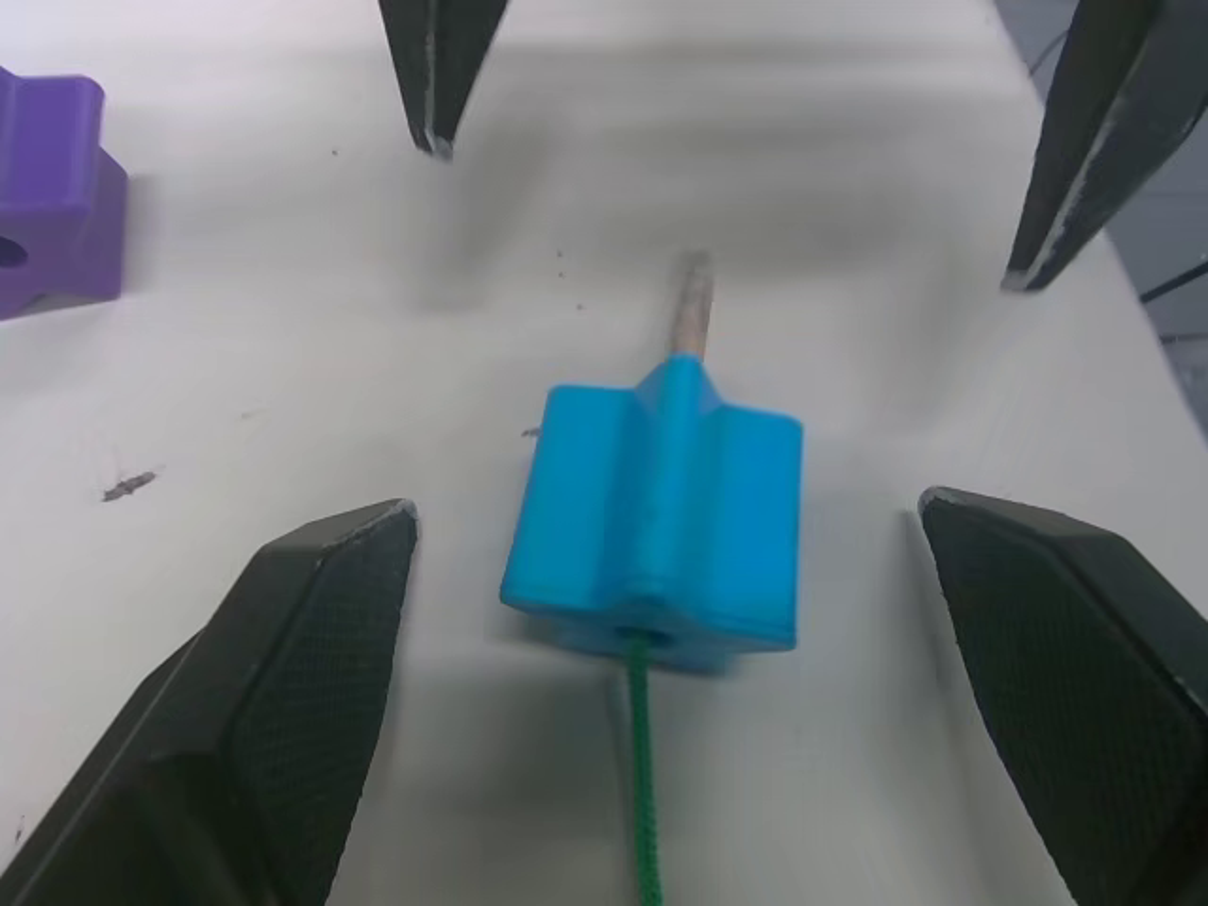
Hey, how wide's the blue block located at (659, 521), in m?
0.032 metres
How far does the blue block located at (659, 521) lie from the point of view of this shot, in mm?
79 millimetres
